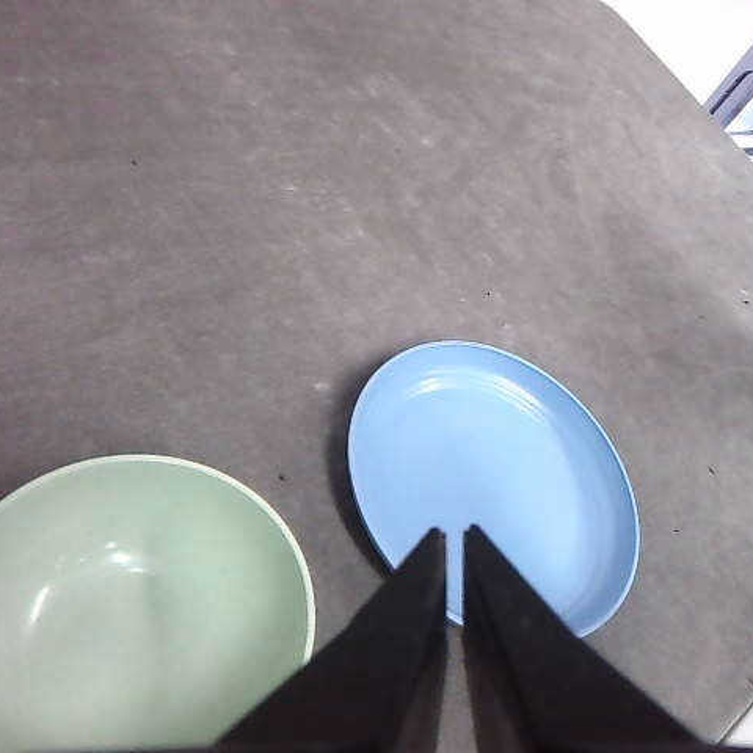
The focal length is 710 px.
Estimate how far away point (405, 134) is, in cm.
64.3
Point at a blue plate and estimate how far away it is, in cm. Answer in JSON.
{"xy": [466, 435], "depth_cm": 46.6}
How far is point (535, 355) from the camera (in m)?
0.553
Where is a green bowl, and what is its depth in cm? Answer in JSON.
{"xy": [132, 603], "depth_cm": 32.7}
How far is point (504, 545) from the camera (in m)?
0.430
